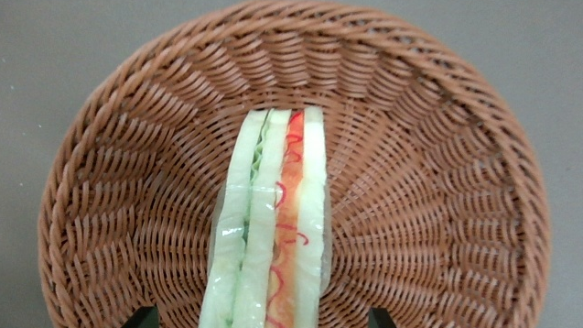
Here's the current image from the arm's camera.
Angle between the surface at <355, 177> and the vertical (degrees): 88 degrees
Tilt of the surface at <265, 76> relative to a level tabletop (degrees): 63 degrees
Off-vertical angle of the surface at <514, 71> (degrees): 90 degrees
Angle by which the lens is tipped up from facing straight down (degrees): 5 degrees
